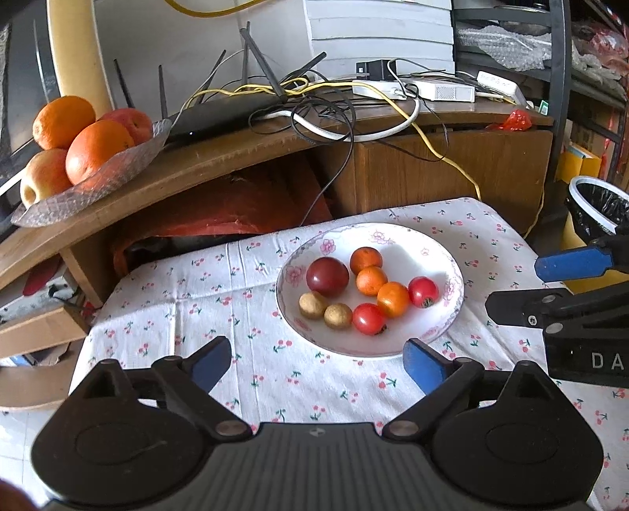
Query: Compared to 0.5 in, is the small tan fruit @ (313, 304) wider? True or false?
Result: True.
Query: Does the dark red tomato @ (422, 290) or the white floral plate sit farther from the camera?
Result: The white floral plate.
